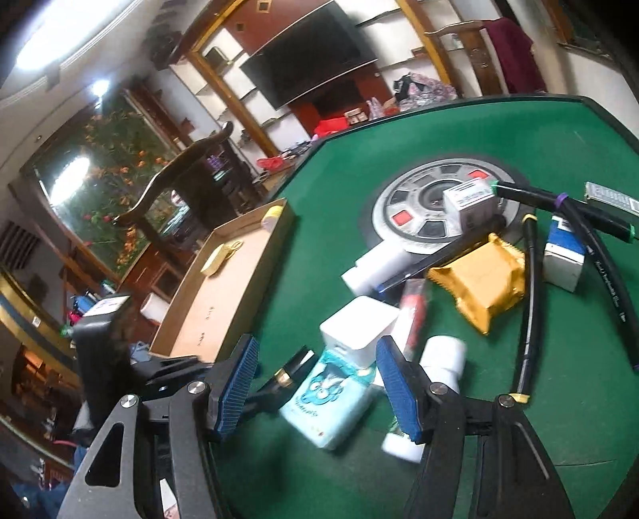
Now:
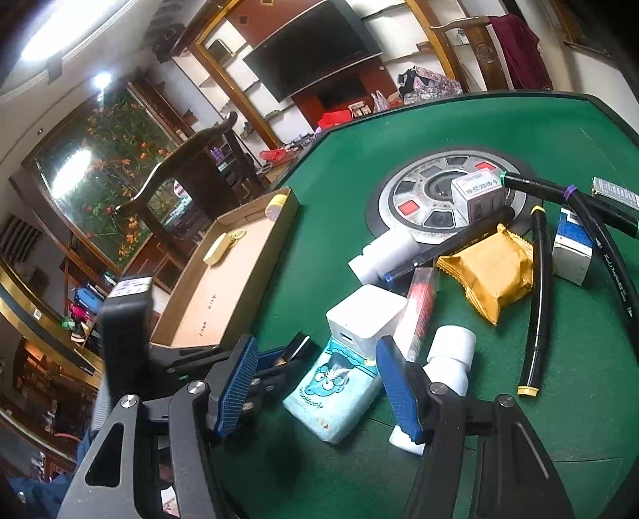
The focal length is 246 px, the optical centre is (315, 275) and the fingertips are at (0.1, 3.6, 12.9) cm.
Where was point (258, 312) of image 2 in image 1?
[255, 323]
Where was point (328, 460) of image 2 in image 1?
[323, 466]
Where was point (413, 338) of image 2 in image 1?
[405, 348]
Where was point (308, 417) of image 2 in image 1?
[303, 425]
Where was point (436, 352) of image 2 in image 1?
[427, 362]
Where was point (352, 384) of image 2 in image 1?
[346, 393]
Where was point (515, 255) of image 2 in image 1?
[506, 264]
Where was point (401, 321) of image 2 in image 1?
[393, 331]
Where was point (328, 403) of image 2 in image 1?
[323, 411]
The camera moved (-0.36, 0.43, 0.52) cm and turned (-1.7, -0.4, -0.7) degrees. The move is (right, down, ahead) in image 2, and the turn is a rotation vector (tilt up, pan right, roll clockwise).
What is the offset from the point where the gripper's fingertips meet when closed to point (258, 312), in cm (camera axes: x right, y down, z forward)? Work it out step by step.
In image 1: (255, 323)
Lens distortion: small
With the camera's turn undone = (255, 323) rotated by (1.7, 0.4, 0.7) degrees = (257, 315)
Disparity in y = 315 − 312 = 3 px, too small to triangulate
Depth ≈ 29.8 cm
Right of the camera ≈ -7.1 cm
Down from the camera ≈ 4.6 cm
From the fingertips = (right, down, depth) − fingertips = (-7.1, 4.6, 29.8) − (0.1, 3.6, 12.9) = (-7.2, 1.0, 16.9) cm
Between the fingers? no
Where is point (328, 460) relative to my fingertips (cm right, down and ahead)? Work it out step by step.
In image 1: (323, 466)
Lens distortion: too large to triangulate
Depth ≈ 14.2 cm
Right of the camera ≈ 0.9 cm
Down from the camera ≈ 13.5 cm
From the fingertips = (right, down, depth) − fingertips = (0.9, 13.5, 14.2) − (0.1, 3.6, 12.9) = (0.8, 9.9, 1.3) cm
Between the fingers? no
